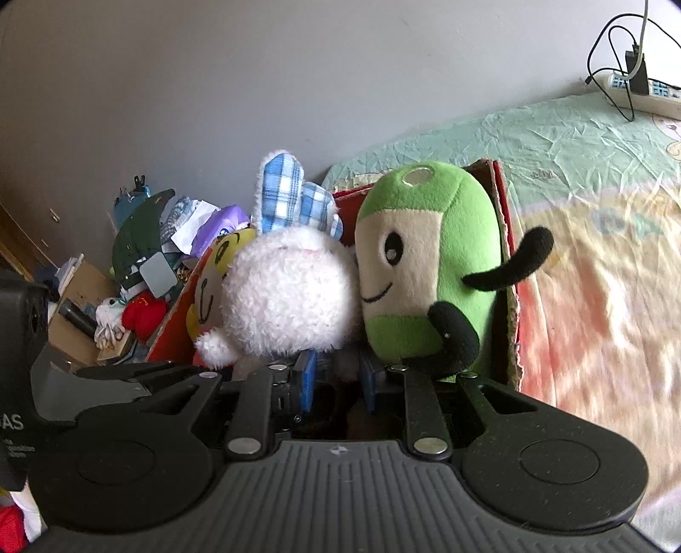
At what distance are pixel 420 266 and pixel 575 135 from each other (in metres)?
0.418

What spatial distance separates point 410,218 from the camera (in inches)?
4.86

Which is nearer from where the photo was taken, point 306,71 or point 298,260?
point 298,260

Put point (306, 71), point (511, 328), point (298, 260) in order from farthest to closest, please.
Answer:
point (306, 71) > point (298, 260) > point (511, 328)

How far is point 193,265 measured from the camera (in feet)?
2.051

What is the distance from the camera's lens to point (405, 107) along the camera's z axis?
520 mm

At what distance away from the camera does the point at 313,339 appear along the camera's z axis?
0.445ft

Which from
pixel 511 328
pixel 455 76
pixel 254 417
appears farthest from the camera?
pixel 455 76

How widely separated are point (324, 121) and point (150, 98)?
1.487 ft

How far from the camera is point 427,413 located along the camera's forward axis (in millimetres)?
68

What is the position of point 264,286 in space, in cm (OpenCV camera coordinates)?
(-3.4, 0.4, 14.0)

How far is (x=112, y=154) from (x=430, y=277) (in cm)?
104.0

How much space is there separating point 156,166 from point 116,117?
203 mm

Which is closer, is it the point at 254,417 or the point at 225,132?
the point at 254,417

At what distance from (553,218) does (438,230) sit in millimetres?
246

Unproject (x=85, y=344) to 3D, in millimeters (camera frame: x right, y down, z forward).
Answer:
(-879, 236, 811)

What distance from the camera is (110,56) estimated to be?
1.596 feet

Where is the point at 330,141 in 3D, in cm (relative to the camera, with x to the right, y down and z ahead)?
(-2.1, -27.7, 61.5)

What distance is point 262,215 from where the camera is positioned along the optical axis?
0.168 meters

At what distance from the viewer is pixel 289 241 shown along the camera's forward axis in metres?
0.143

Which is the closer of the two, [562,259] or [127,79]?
[562,259]

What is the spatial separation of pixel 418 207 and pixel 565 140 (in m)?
0.391

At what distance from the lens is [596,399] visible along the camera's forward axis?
0.155 meters
